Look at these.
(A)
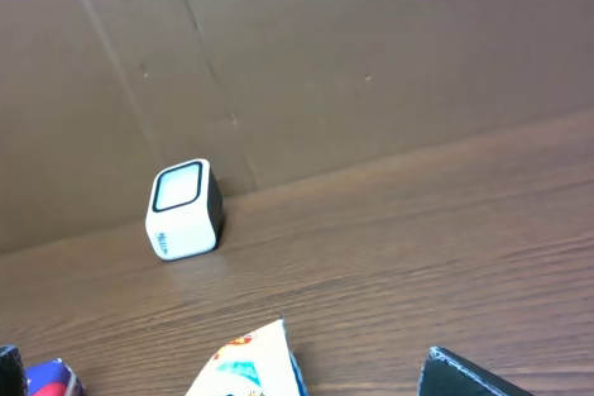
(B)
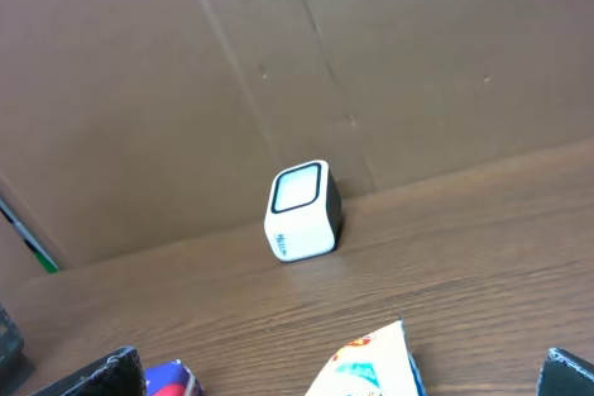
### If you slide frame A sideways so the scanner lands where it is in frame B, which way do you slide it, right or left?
right

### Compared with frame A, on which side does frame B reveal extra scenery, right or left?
left

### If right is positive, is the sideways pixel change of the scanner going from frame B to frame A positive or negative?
negative

